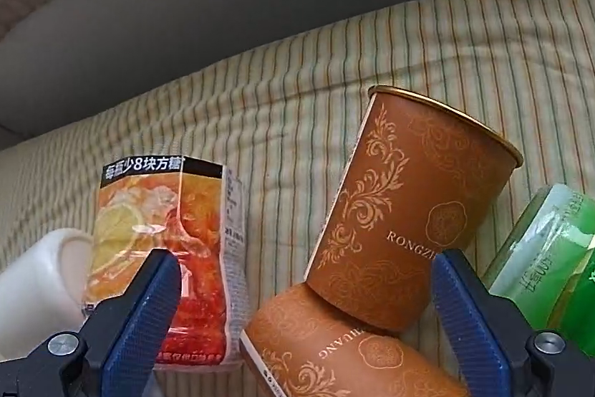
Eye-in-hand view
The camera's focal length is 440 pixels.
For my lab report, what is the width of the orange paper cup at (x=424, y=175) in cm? It's about 5.4cm across.
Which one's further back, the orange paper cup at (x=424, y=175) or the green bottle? The orange paper cup is further.
